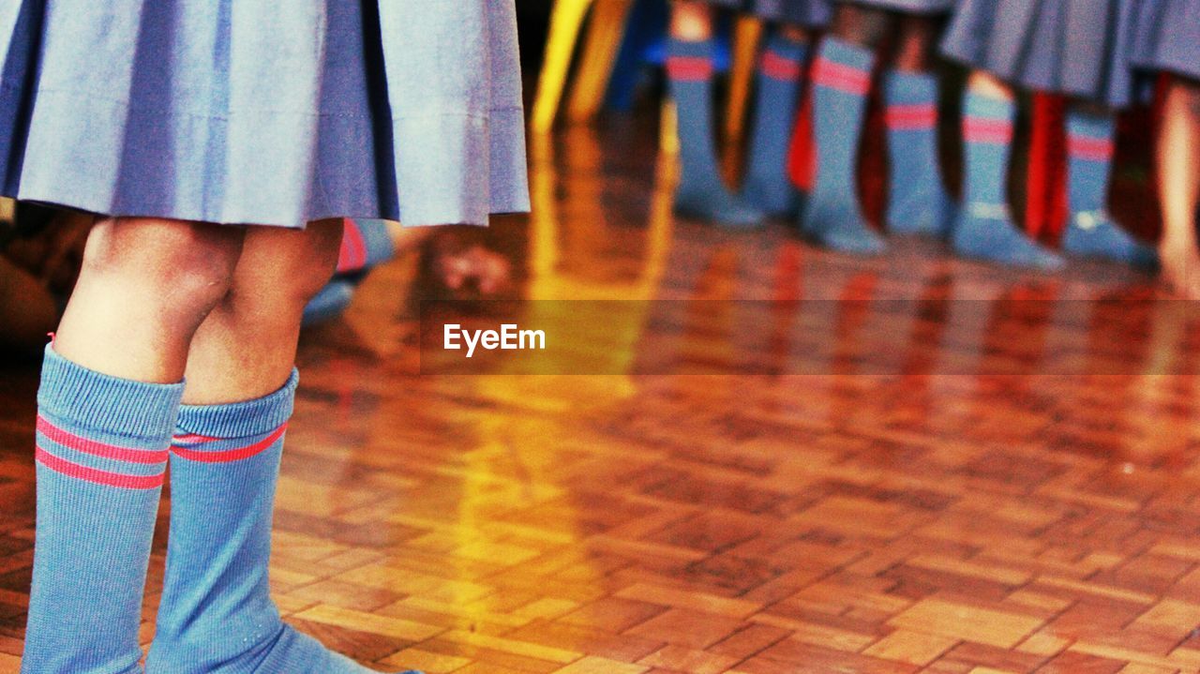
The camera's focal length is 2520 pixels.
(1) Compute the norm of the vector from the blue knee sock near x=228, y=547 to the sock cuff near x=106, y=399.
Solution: 0.21 m.
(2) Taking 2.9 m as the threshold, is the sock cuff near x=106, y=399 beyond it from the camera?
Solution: No.
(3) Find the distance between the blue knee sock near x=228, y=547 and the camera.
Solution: 1.94 m.
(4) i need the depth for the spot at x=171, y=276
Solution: 1.77 m.
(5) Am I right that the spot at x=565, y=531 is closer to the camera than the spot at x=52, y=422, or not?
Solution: No.
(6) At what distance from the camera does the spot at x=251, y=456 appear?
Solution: 1.95 m.
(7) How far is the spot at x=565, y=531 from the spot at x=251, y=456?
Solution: 0.72 m.
